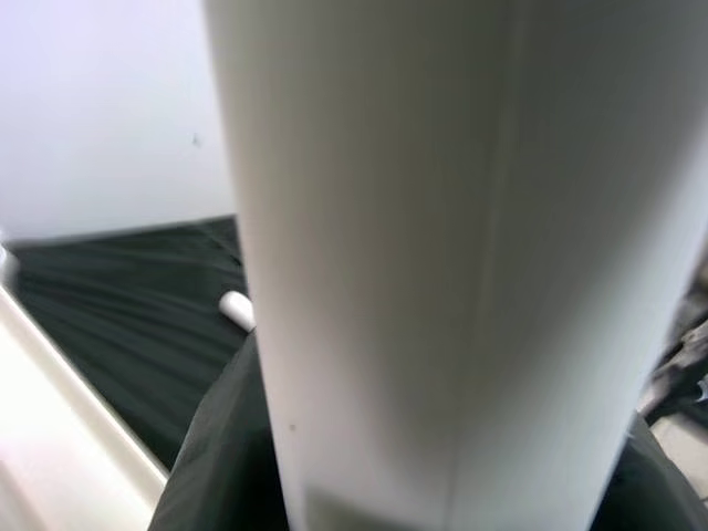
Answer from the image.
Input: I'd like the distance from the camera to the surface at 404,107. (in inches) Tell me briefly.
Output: Close to 1.6 inches.
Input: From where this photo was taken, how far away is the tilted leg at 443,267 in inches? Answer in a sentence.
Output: I'd say 1.8 inches.
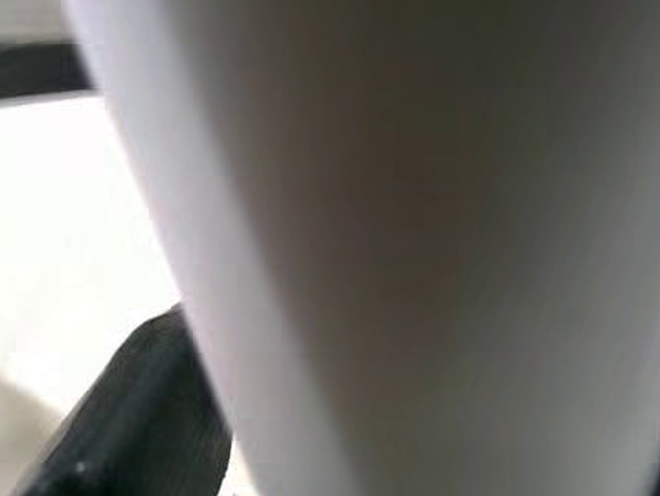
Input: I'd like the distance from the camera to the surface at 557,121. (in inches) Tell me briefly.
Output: Close to 1.5 inches.
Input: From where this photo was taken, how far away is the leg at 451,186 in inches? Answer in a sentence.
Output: I'd say 1.6 inches.
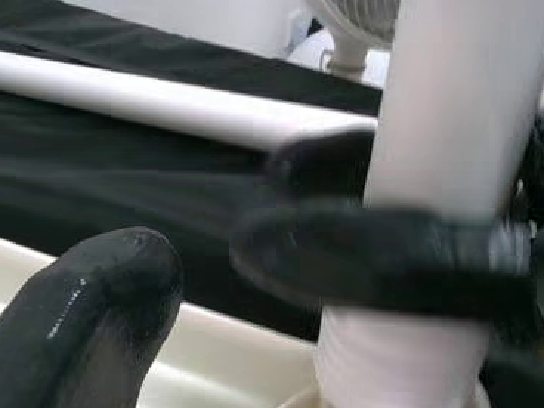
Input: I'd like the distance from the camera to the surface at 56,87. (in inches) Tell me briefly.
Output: Close to 15.1 inches.
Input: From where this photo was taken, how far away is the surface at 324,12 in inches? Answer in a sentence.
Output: I'd say 23.2 inches.
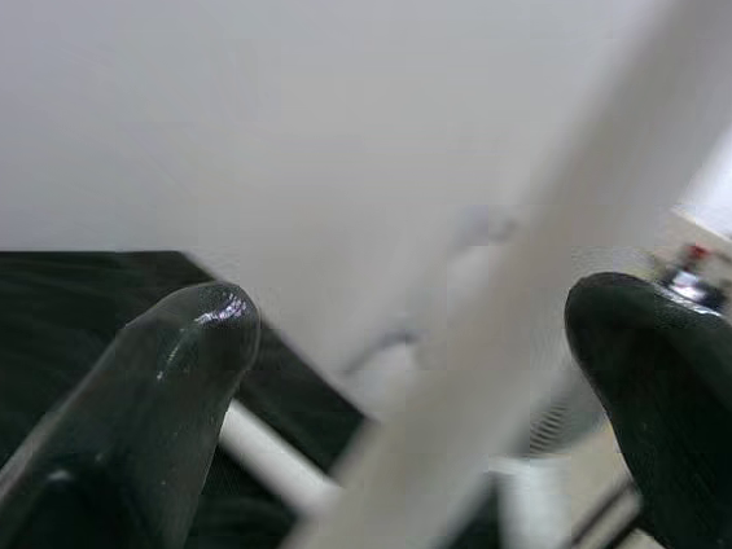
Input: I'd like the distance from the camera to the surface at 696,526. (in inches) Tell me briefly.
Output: Close to 2.6 inches.
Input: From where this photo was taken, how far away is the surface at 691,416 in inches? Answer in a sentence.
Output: I'd say 2.6 inches.
